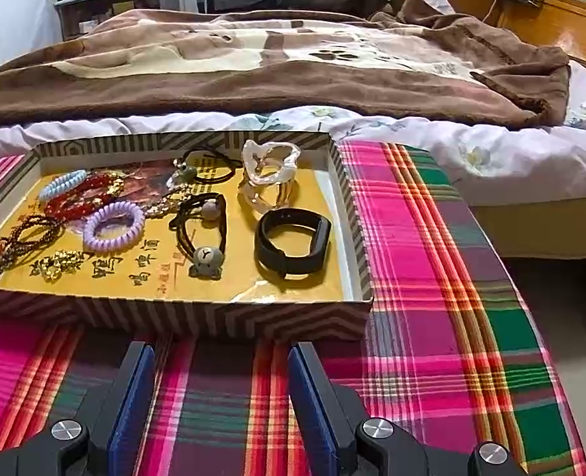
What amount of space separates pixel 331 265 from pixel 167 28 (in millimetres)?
1217

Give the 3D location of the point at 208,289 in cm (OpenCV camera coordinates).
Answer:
(-5.6, 3.4, 25.8)

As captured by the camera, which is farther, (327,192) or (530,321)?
(327,192)

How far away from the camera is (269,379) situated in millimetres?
210

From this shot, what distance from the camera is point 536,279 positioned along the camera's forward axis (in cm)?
93.6

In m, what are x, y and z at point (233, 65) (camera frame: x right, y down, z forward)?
(-0.129, -0.415, 0.884)

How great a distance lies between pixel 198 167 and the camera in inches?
15.33

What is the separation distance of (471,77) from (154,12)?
1.442 m

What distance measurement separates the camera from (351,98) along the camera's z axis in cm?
75.1

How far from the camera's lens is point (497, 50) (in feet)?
3.934

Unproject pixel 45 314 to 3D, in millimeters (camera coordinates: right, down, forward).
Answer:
(-156, 49, 214)

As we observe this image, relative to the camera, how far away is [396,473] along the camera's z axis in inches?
2.58

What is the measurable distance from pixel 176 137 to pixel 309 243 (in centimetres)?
18.9

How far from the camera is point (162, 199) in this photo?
335 mm

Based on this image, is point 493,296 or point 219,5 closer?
point 493,296

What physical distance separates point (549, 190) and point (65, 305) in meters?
0.802

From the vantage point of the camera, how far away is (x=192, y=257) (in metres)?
0.267

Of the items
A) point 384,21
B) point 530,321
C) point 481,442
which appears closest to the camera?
point 481,442

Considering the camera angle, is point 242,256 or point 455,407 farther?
point 242,256

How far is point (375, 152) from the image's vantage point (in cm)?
43.9

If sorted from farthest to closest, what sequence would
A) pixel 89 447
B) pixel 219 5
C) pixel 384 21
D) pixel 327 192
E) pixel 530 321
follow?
pixel 219 5 → pixel 384 21 → pixel 327 192 → pixel 530 321 → pixel 89 447

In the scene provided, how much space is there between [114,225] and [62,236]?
4.7cm

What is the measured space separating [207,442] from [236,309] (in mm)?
73
